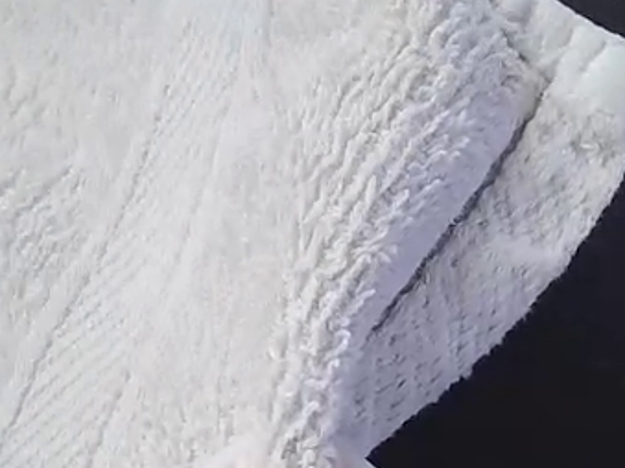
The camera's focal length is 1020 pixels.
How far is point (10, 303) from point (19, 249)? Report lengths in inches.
approx 0.4 in
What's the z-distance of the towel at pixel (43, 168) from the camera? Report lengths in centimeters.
Somewhere near 17.5 cm.
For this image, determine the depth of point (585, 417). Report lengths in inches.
6.4 in or so.
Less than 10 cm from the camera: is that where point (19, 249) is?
No.
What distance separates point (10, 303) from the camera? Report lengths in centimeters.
It's roughly 17.2 cm from the lens.
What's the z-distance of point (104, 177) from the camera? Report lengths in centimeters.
17.4 cm.
